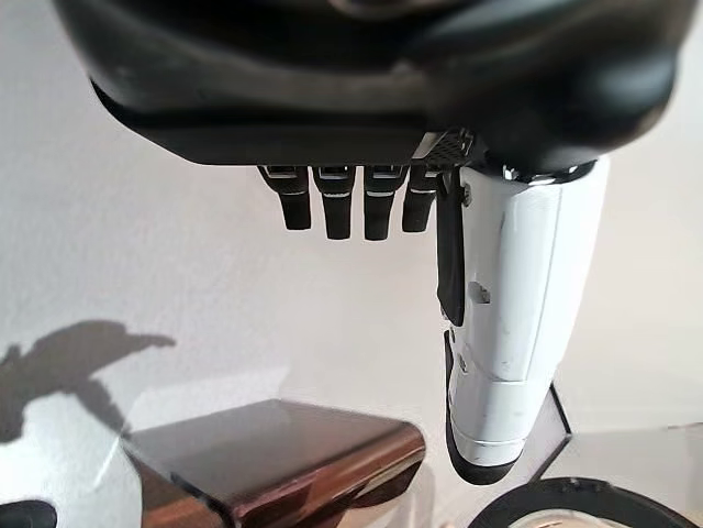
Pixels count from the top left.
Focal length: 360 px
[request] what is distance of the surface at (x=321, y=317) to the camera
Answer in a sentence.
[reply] The camera is separated from the surface at (x=321, y=317) by 33.1 in.
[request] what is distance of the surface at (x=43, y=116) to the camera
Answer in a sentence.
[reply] The camera is separated from the surface at (x=43, y=116) by 22.7 in.
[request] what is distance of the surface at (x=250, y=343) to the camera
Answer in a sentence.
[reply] The camera is separated from the surface at (x=250, y=343) by 27.8 in.
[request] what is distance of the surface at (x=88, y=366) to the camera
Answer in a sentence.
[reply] The camera is separated from the surface at (x=88, y=366) by 20.8 in.
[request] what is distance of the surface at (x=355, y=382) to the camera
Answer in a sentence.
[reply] The camera is separated from the surface at (x=355, y=382) by 33.7 in.
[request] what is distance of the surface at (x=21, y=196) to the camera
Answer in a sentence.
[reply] The camera is separated from the surface at (x=21, y=196) by 20.9 in.
